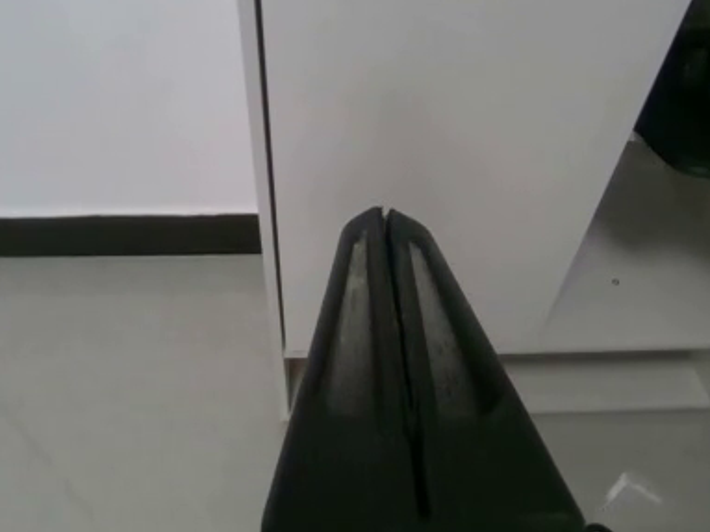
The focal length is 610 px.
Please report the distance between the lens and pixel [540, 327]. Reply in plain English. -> Pixel [540, 327] sits about 23.7 inches away.
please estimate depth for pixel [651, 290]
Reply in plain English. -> Roughly 27.5 inches.
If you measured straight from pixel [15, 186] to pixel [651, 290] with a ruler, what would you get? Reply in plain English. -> Just about 32.0 inches.
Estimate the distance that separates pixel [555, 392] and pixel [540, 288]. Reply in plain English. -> About 10.9 inches apart.
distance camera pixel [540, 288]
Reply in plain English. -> The depth is 21.9 inches.
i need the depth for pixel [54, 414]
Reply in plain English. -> 28.5 inches or so.
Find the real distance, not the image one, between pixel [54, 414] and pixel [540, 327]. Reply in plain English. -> Around 22.7 inches.
